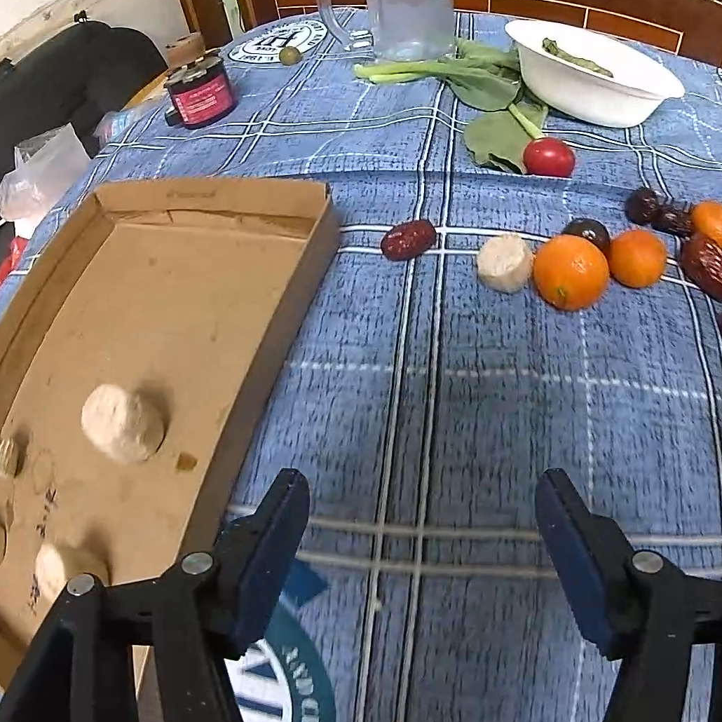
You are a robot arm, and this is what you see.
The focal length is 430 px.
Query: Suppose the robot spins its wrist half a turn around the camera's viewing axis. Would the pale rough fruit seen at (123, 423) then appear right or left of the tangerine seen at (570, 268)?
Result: right
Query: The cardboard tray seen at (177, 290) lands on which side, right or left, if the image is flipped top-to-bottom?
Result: left
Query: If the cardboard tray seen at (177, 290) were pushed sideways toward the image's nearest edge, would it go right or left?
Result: left
